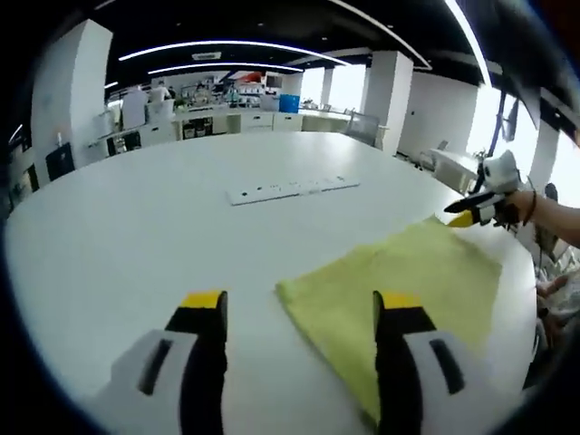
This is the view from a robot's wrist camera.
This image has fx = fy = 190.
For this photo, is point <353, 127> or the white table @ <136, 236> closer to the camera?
the white table @ <136, 236>
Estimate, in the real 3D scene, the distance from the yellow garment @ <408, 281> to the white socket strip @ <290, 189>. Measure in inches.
10.4 inches
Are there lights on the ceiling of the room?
Yes, long strips of light run across the dark ceiling.
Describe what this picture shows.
A wide-angle view from a gripper shows a yellow-green cloth and a long white strip on a white table, with another gripper by a person's arm at the right and a cluttered counter in the background.
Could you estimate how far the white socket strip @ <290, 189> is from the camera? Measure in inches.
14.6 inches
